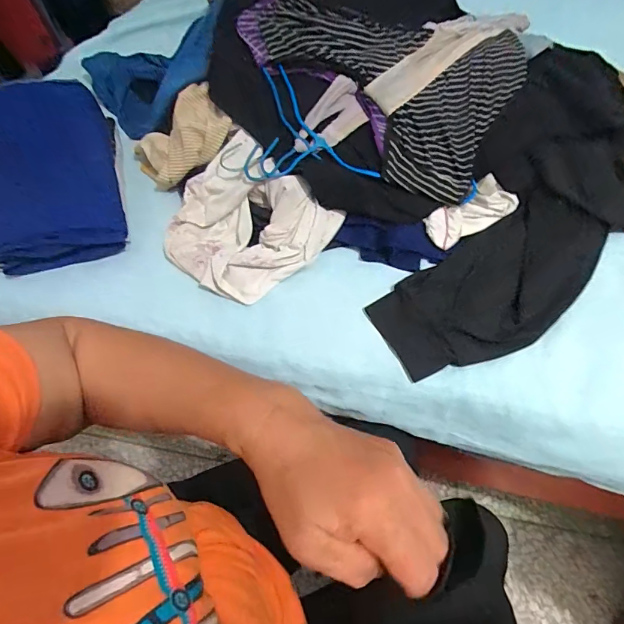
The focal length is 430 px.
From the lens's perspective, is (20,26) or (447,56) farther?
(20,26)

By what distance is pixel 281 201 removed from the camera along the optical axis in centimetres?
57.3

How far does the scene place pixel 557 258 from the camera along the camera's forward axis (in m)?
0.56

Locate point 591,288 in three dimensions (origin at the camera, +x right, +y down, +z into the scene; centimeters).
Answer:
(35.0, -3.0, 53.9)

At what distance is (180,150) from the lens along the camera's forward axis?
647 millimetres

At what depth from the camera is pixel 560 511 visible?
91.5cm

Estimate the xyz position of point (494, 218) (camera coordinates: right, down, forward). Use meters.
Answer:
(0.255, -0.130, 0.601)

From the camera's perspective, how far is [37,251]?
549mm

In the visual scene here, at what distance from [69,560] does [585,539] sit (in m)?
1.02

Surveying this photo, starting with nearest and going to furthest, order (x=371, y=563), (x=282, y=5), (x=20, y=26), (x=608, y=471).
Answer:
1. (x=371, y=563)
2. (x=608, y=471)
3. (x=282, y=5)
4. (x=20, y=26)

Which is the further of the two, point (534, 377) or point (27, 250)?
point (27, 250)

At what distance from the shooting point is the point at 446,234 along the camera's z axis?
1.909 feet

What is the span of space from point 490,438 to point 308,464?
34.4cm

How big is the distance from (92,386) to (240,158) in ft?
1.30

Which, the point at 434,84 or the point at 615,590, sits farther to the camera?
the point at 615,590

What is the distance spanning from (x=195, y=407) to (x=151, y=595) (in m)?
0.11

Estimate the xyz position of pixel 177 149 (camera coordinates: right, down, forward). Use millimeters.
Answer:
(-203, -245, 650)

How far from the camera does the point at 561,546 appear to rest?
0.88 meters

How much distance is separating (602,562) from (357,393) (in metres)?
0.76

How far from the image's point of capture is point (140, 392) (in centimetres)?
31.2

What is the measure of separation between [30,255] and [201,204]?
0.747 ft

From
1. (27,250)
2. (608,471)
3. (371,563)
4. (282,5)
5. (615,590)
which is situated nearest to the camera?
(371,563)

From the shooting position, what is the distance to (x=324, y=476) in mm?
236
